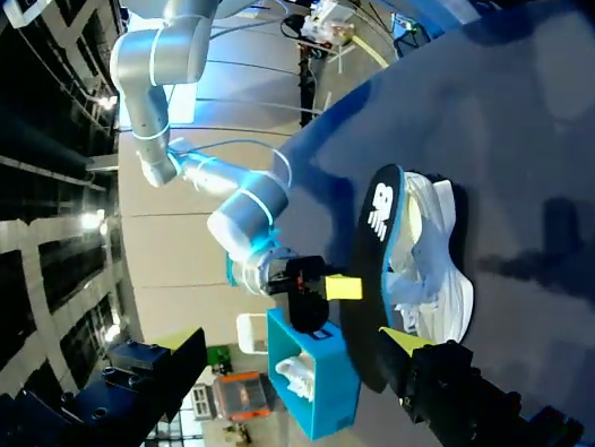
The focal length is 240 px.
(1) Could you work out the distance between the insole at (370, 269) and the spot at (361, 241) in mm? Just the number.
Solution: 36
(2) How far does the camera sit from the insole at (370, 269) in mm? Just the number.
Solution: 221
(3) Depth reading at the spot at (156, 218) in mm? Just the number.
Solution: 2009
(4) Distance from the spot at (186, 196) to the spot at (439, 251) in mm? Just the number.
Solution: 2224
